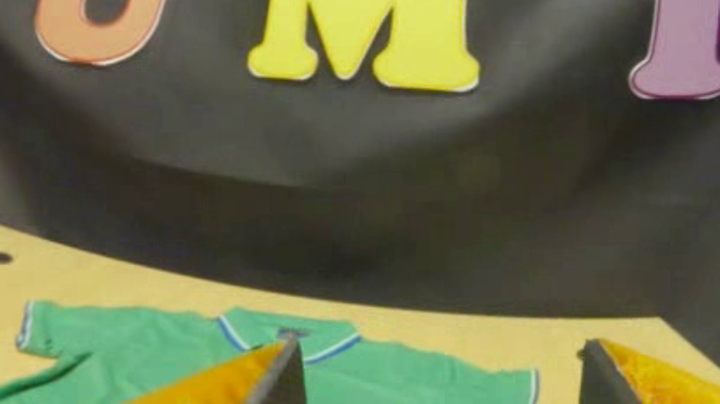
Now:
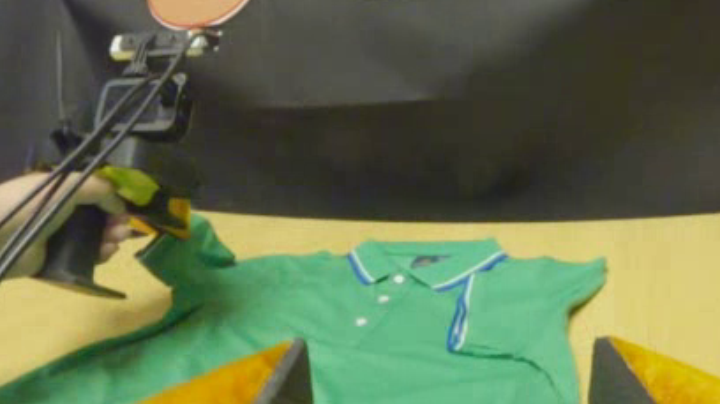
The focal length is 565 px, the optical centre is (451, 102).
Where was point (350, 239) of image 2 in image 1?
[215, 301]
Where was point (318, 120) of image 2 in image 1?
[187, 184]
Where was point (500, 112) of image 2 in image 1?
[360, 209]
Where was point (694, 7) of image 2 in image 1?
[548, 149]
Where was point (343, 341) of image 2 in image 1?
out of view
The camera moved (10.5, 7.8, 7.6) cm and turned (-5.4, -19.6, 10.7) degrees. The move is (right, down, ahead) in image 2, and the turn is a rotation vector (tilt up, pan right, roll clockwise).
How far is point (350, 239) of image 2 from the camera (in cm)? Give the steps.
Same point in image 1: (215, 301)
Lens distortion: too large to triangulate
Estimated depth ≈ 68.5 cm
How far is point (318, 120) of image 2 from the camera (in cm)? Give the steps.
Same point in image 1: (187, 184)
Lens distortion: too large to triangulate
Estimated depth ≈ 81.5 cm
